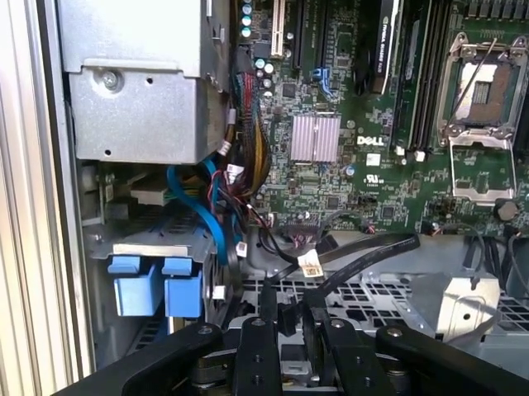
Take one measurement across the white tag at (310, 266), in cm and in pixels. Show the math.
Physical size ≈ 1.6 cm
Edges: (306, 253), (313, 276)
Size in pixels = √((313 - 306)² + (276 - 253)²) = 24 px
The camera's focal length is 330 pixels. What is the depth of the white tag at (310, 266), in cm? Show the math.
Distance = focal length × physical size / size in pixels = 330 × 1.6 / 24 = 22.0 cm
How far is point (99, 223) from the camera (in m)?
0.199
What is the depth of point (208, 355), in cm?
10.5
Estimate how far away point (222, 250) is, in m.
0.236
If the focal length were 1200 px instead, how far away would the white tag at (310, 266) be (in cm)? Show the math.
Distance = focal length × physical size / size in pixels = 1200 × 1.6 / 24 = 80.0 cm
